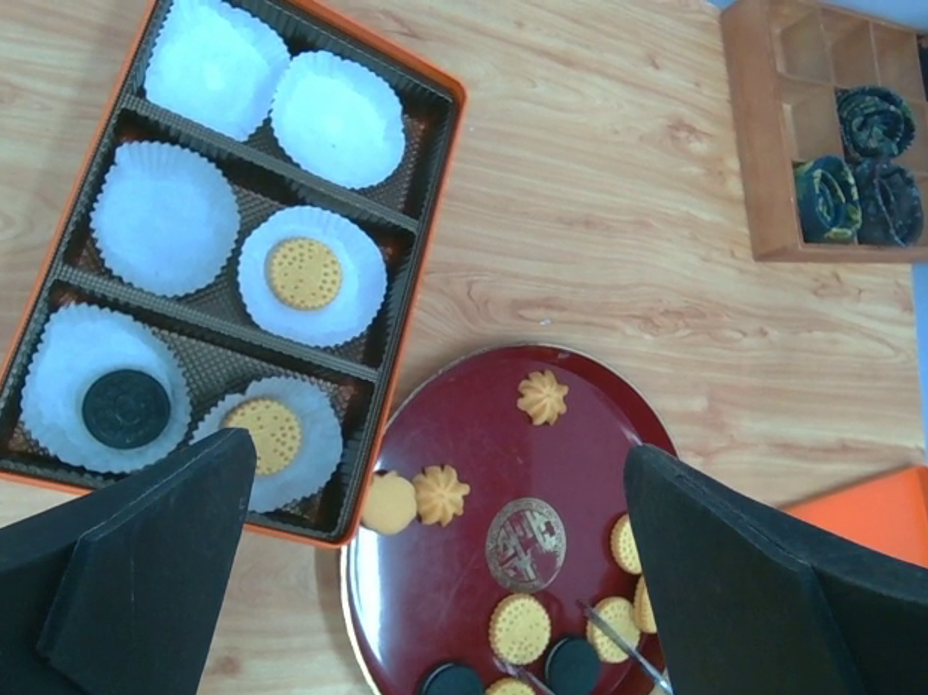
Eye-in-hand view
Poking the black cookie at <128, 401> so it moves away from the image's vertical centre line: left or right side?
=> Right
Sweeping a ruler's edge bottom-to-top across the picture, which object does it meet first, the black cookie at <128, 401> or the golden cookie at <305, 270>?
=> The black cookie
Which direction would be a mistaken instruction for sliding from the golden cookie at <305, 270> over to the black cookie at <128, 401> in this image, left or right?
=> Right
